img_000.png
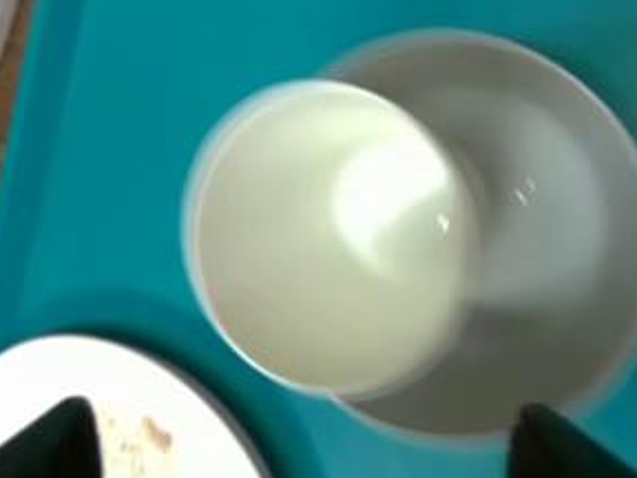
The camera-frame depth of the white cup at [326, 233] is eighteen centimetres.
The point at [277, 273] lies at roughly eighteen centimetres from the camera.
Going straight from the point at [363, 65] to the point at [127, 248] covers thirteen centimetres.
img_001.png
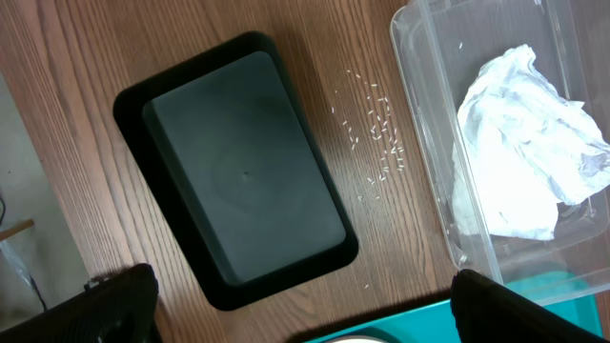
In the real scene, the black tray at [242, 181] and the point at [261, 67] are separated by fourteen centimetres, point to point.
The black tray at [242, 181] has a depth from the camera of thirty-seven centimetres.
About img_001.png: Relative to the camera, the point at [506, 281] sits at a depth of thirty-eight centimetres.
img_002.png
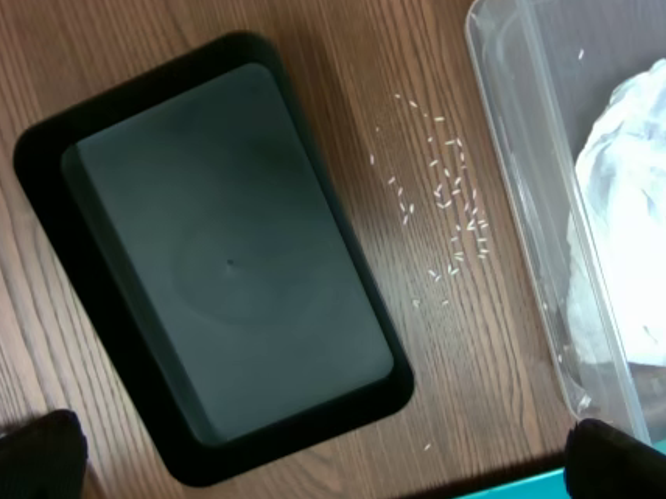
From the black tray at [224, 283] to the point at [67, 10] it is twenty-two centimetres.
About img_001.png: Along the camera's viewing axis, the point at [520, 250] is thirty-eight centimetres out.
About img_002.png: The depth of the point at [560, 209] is thirty-six centimetres.
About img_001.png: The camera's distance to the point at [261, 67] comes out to thirty-five centimetres.
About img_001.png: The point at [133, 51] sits thirty-six centimetres from the camera.
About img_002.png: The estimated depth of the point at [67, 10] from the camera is thirty-five centimetres.
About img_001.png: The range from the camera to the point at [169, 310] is forty centimetres.
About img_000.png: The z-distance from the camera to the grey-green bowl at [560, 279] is twenty-four centimetres.
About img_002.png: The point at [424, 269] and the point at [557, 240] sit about ten centimetres from each other.
